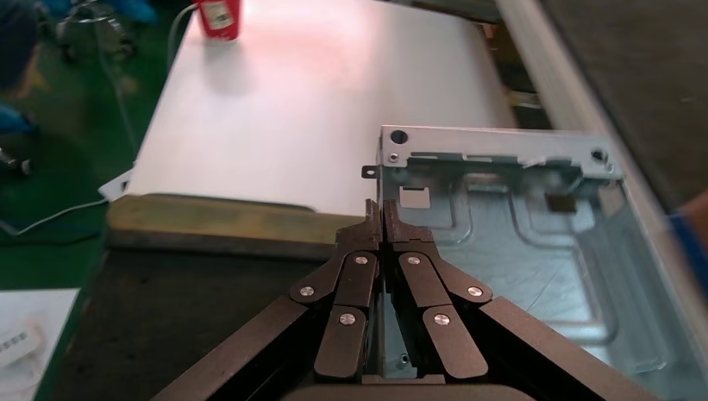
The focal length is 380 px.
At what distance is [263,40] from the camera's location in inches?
24.91

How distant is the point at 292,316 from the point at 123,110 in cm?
165.4

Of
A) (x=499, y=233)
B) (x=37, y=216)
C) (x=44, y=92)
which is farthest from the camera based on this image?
(x=44, y=92)

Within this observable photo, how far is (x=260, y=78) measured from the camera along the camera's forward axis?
58.0 cm

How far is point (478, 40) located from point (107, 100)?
4.611ft

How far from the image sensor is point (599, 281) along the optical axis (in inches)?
6.58

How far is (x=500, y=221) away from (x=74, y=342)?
1.107ft

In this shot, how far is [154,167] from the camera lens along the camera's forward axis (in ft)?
1.495

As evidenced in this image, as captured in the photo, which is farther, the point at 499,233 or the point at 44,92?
the point at 44,92

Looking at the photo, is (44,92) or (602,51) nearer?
(602,51)

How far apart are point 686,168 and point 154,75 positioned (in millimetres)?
1753

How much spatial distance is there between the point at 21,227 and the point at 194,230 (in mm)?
1172

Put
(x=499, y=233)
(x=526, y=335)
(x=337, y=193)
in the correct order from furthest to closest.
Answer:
(x=337, y=193) > (x=499, y=233) > (x=526, y=335)

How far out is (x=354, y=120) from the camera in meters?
0.566

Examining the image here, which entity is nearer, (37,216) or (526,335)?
(526,335)

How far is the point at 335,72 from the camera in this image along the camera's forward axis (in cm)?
62.0

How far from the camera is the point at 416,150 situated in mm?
167

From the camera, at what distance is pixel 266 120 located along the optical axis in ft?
1.749

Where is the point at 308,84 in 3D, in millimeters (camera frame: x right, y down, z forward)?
(-71, -182, 591)

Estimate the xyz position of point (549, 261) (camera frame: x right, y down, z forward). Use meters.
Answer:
(0.090, 0.028, 0.170)

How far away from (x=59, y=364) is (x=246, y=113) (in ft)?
1.171

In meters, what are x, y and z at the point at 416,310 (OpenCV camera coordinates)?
(0.016, 0.027, 0.092)

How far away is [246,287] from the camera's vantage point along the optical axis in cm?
35.0
